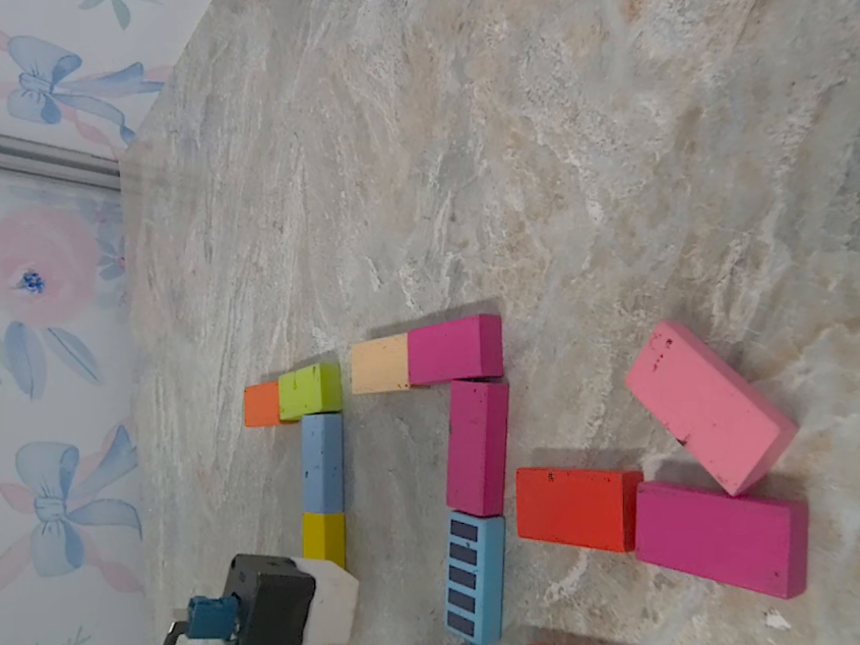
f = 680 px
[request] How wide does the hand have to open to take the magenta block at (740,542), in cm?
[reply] 2.9
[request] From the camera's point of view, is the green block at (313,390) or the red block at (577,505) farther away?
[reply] green block
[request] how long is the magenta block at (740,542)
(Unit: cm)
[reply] 6.3
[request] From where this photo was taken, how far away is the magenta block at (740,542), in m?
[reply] 0.237
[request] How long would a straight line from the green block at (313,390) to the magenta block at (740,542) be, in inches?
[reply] 12.2
